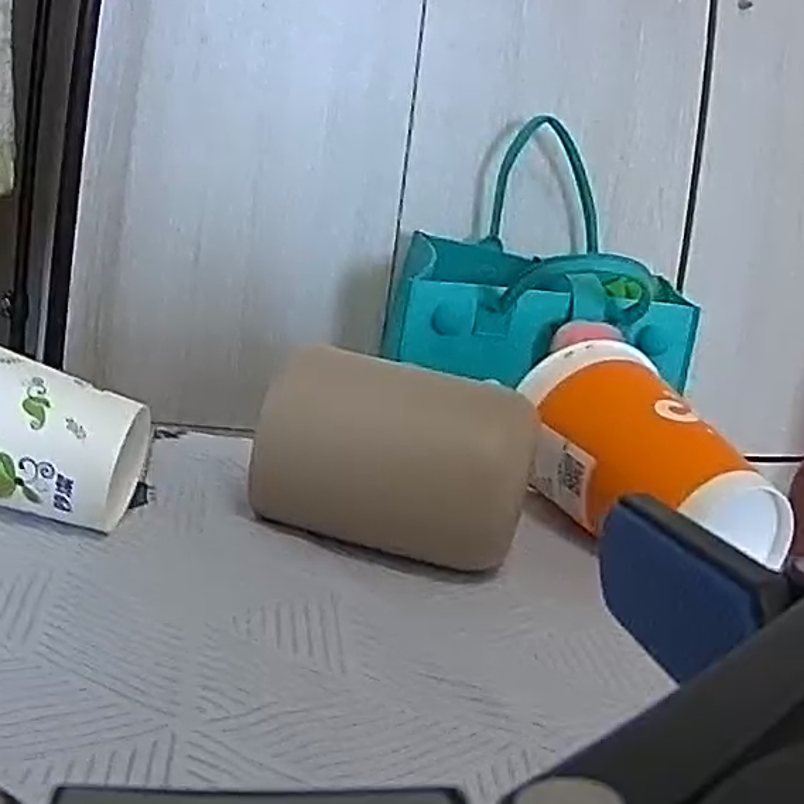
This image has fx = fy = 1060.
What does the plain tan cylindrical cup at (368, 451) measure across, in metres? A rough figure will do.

Roughly 0.07 m

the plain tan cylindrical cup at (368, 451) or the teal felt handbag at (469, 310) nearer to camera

The plain tan cylindrical cup

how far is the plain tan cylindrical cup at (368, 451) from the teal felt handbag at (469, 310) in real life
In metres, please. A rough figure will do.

Roughly 0.56 m

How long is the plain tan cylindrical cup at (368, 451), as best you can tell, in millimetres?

Roughly 104 mm

